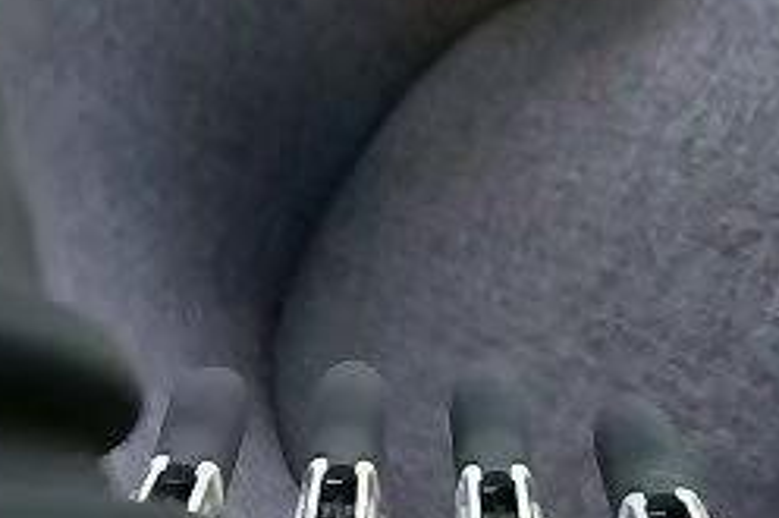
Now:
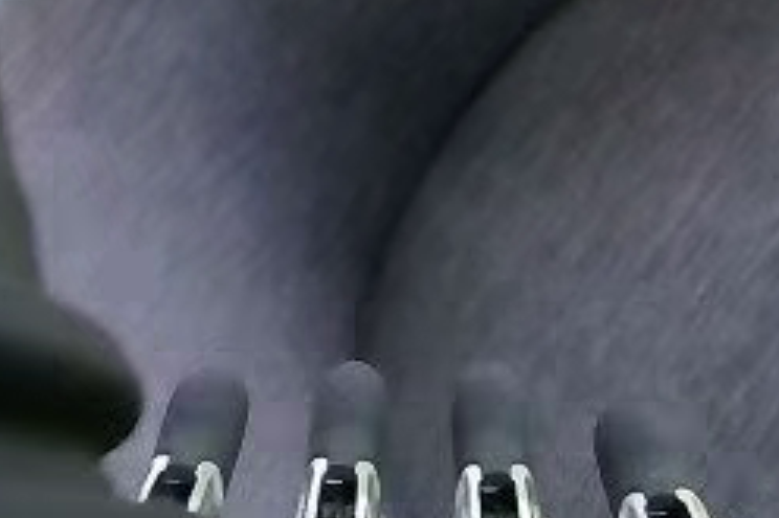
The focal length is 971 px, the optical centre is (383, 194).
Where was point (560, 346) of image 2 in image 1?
[455, 314]
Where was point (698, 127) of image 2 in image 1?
[559, 116]
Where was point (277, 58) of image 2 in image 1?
[179, 113]
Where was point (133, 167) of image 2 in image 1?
[40, 212]
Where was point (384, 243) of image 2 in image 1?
[288, 282]
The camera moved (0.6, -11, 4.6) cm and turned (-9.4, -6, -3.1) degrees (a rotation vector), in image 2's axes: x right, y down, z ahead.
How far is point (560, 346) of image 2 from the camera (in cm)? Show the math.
In image 1: (455, 314)
Lens distortion: small
Corrected for the turn = (455, 314) rotated by (9.4, 6, 3.1) degrees = (555, 161)
Parallax in y = 161 − 346 = -185 px
Pixels from centre = 161 − 194 = -33 px
Depth = (focal length × move down − pixels from centre × move ahead) ÷ parallax = (971 × (-11) − (-33) × 4.6) ÷ (-185) = (-10681 − (-151.8)) ÷ (-185) = -10529.2 ÷ (-185) = 56.9 cm
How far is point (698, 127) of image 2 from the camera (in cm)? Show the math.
In image 1: (559, 116)
Lens distortion: small
Corrected for the turn = (559, 116) rotated by (9.4, 6, 3.1) degrees = (682, -39)
Parallax in y = -39 − 127 = -166 px
Pixels from centre = -39 − 194 = -233 px
Depth = (focal length × move down − pixels from centre × move ahead) ÷ parallax = (971 × (-11) − (-233) × 4.6) ÷ (-166) = (-10681 − (-1071.8)) ÷ (-166) = -9609.2 ÷ (-166) = 57.9 cm
